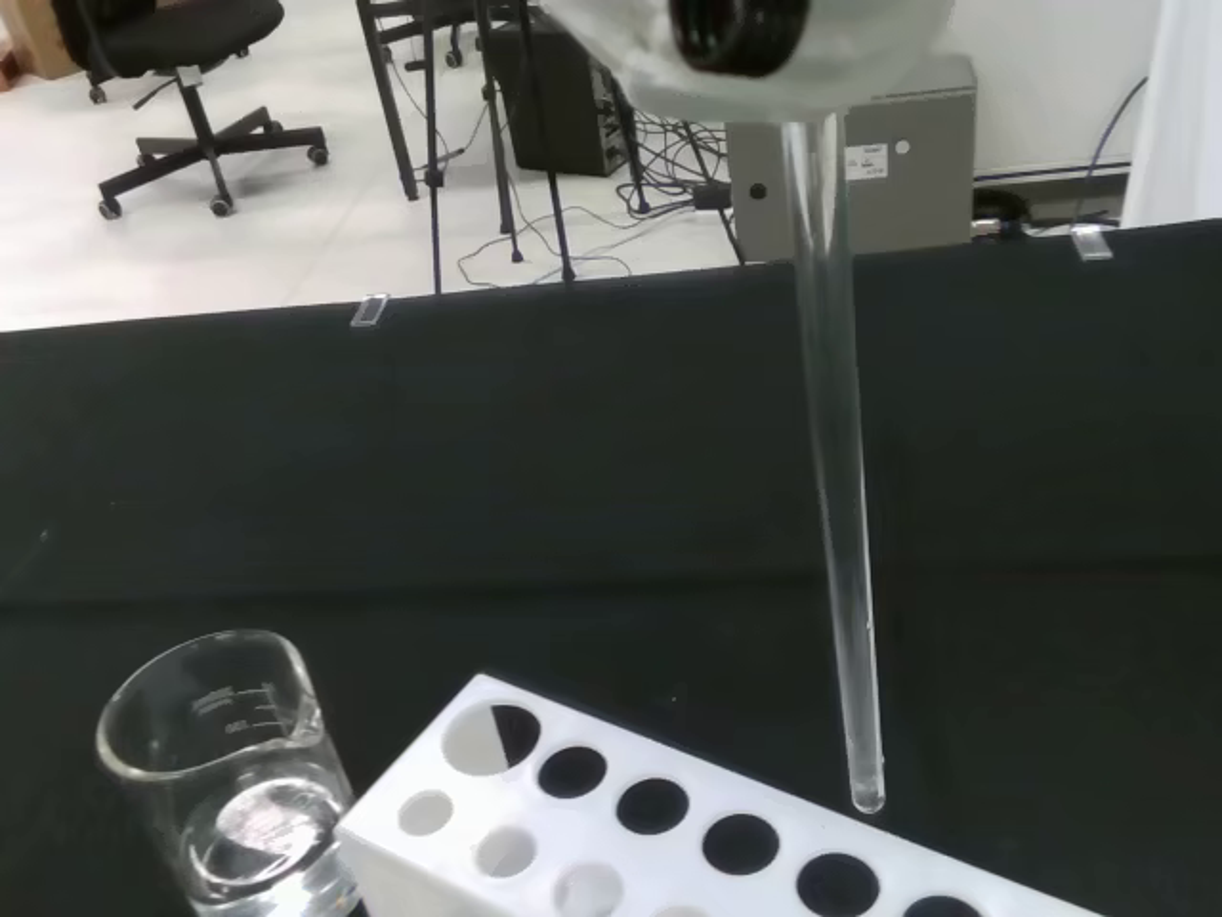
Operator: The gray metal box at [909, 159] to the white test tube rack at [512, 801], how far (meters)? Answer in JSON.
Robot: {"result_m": 1.995}
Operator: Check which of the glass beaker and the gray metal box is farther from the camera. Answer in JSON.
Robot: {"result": "gray metal box"}
